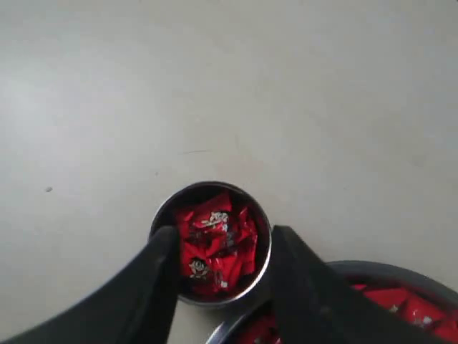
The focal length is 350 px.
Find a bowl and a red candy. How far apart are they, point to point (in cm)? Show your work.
Bowl: pixel (201, 191), depth ≈ 20.1 cm
Red candy: pixel (218, 234), depth ≈ 19.4 cm
Gap in the image plane ≈ 2.5 cm
Depth gap = 20.1 − 19.4 = 0.7 cm
Total distance = √(gap in the image plane² + depth gap²) = √(2.5² + 0.7²) = 2.6 cm
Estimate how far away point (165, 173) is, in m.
0.276
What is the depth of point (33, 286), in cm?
24.6
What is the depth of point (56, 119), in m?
0.286
